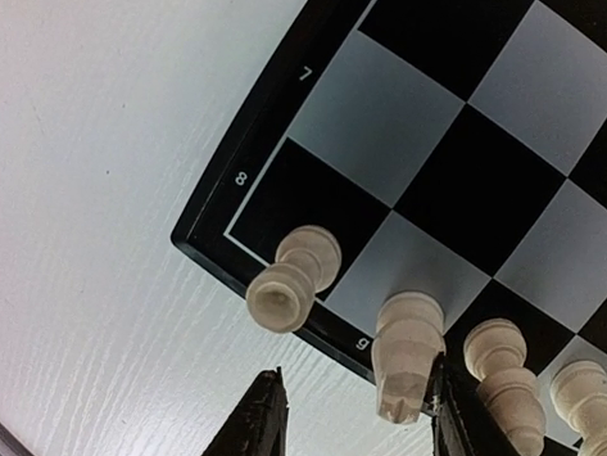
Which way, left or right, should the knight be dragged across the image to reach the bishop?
right
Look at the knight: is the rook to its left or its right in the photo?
left
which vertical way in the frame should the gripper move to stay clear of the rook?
down
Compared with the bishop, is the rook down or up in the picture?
up
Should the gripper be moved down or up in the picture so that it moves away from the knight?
down
